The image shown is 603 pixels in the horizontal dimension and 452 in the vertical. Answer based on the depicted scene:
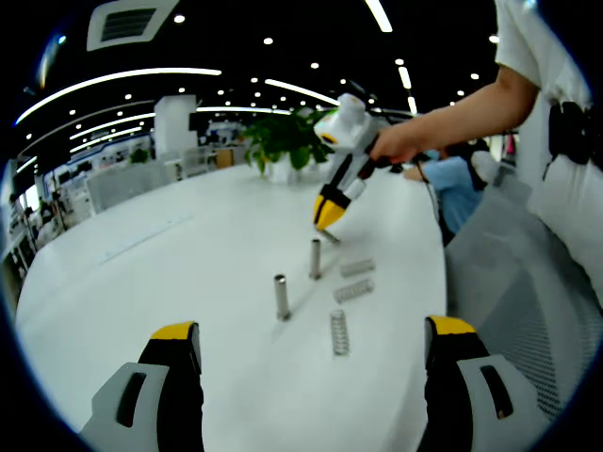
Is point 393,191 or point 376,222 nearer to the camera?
point 376,222

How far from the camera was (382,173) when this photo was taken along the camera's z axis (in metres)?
1.03

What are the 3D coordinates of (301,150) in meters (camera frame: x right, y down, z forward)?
(-0.023, -0.285, 0.672)

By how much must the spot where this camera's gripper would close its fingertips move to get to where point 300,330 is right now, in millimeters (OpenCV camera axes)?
(-12, 49, 78)

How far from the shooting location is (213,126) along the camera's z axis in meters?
4.86

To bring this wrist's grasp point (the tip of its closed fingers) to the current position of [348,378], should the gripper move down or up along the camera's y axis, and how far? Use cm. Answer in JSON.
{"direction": "down", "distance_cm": 7.6}

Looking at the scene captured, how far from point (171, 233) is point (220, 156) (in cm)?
404.5

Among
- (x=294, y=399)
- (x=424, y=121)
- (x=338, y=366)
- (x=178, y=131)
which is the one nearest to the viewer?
(x=294, y=399)

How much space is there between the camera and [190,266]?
0.937ft

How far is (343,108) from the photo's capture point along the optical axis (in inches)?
8.92

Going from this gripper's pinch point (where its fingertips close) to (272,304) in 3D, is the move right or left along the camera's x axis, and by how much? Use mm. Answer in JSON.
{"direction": "left", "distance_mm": 47}

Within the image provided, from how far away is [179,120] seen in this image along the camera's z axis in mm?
3871

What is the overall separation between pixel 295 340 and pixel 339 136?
0.841 feet

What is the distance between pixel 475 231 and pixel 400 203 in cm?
31.7

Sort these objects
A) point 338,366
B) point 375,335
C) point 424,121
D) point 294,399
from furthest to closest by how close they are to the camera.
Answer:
point 424,121
point 375,335
point 338,366
point 294,399

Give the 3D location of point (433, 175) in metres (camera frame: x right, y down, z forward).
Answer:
(0.620, -0.271, 0.823)

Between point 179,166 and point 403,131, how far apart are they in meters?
3.15

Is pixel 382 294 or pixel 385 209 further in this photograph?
pixel 385 209

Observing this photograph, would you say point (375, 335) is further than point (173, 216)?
No

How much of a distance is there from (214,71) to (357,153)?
4.93m

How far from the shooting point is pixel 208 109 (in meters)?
4.67

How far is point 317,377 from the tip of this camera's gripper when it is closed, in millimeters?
80

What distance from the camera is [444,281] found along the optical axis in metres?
0.25

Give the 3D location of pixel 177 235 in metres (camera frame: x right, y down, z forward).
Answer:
(-0.291, 0.012, 0.376)

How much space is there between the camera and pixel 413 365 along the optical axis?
0.14 m

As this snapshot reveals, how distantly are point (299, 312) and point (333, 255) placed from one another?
12.9 centimetres

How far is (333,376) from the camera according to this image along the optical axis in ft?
0.48
